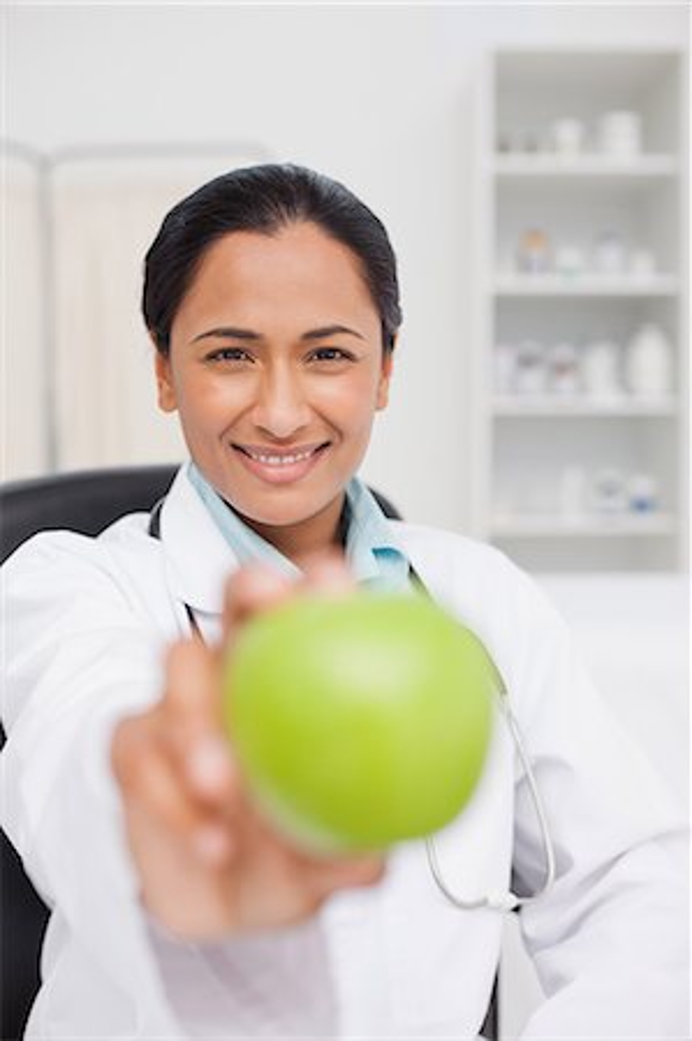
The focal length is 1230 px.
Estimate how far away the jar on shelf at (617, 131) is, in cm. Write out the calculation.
Edge pixels: (620, 110), (620, 157)
True span: about 11.1 cm
Apparent span = 157 - 110 = 47 px
Distance = focal length * true span / apparent span = 1230 * 11.1 / 47 = 290.5 cm
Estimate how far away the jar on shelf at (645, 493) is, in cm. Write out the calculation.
Edge pixels: (642, 473), (642, 514)
True span: about 10.0 cm
Apparent span = 514 - 473 = 41 px
Distance = focal length * true span / apparent span = 1230 * 10.0 / 41 = 300.0 cm
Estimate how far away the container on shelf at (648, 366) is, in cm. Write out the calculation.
Edge pixels: (650, 323), (650, 400)
True span: about 18.2 cm
Apparent span = 400 - 323 = 77 px
Distance = focal length * true span / apparent span = 1230 * 18.2 / 77 = 290.7 cm
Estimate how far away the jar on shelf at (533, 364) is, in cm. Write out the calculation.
Edge pixels: (531, 341), (531, 394)
True span: about 12.8 cm
Apparent span = 394 - 341 = 53 px
Distance = focal length * true span / apparent span = 1230 * 12.8 / 53 = 297.1 cm
